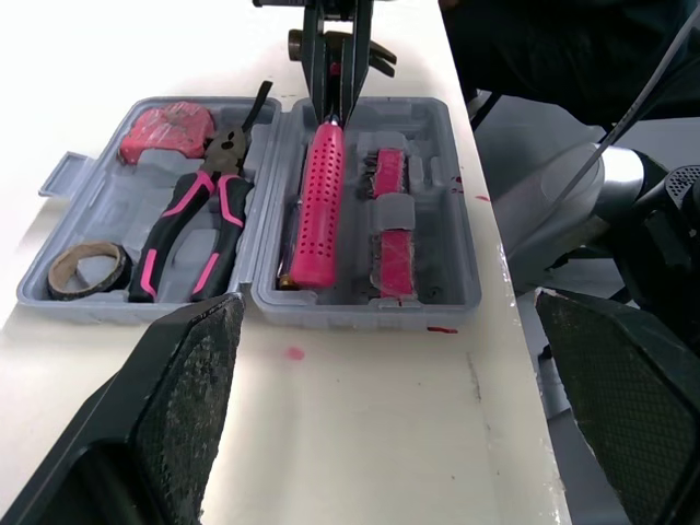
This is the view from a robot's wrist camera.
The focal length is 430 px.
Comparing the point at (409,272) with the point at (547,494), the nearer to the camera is the point at (547,494).
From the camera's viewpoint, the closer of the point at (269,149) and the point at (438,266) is the point at (438,266).
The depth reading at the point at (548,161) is 0.426m.
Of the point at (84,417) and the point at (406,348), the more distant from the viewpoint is the point at (406,348).
